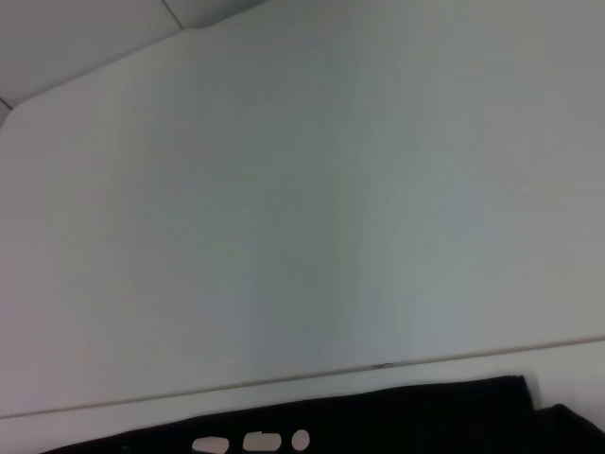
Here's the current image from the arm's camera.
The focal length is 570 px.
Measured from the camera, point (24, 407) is 56.8 cm away.
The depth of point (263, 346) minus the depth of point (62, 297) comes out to -17.7 cm.
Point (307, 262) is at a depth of 49.9 cm.
